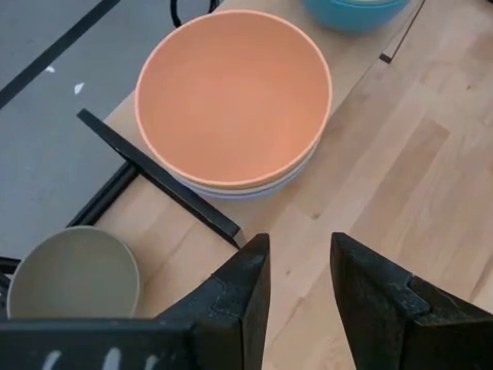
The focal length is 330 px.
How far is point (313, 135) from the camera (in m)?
0.252
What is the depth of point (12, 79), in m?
1.477
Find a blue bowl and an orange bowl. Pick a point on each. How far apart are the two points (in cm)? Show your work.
Blue bowl: at (348, 16), depth ≈ 34.1 cm
Orange bowl: at (234, 87), depth ≈ 30.2 cm
Offset in the image plane ≈ 14.1 cm
Depth offset = 34.1 - 30.2 = 3.9 cm
Total distance = √(offset in the image plane² + depth offset²) = √(14.1² + 3.9²) = 14.6 cm
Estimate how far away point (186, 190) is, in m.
0.314
